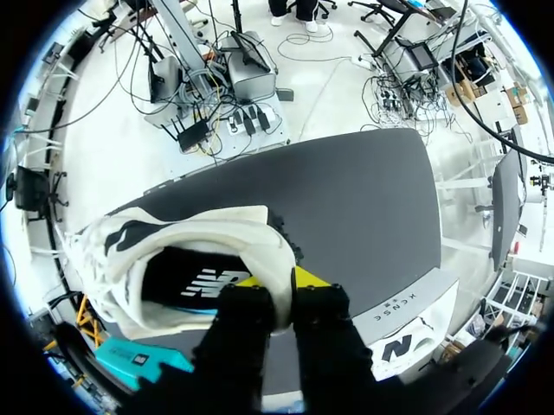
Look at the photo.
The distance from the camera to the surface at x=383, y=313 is 12 inches.
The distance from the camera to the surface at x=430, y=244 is 14 inches.
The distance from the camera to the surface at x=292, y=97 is 42 inches.
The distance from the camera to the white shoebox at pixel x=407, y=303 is 12 inches.
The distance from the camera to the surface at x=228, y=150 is 38 inches.
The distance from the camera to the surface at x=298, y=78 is 43 inches.
